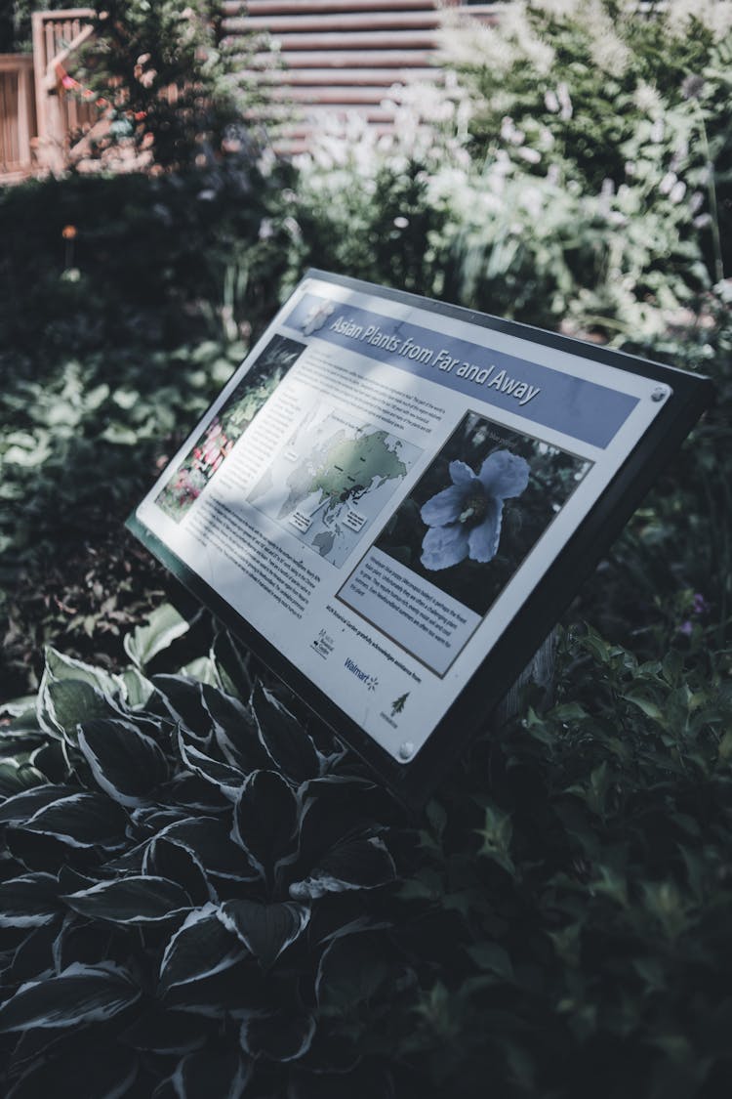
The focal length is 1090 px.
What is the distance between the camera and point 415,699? The depth is 100.3 centimeters.
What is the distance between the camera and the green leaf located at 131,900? The depth is 104.2 centimeters.
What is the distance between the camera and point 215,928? The depth is 100.4 centimeters.
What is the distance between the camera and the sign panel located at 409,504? The depth is 111.1 centimeters.
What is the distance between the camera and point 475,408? The depth is 111.2 centimeters.
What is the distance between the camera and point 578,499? The depth is 99.0 centimeters.
